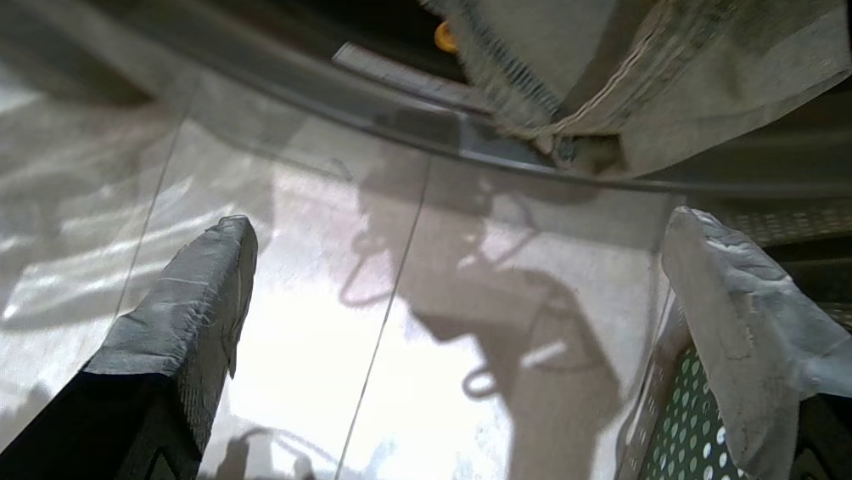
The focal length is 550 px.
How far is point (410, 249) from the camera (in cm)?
72.7
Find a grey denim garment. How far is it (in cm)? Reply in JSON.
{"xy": [646, 45], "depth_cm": 20.8}
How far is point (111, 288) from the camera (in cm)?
72.7
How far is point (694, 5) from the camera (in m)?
0.195
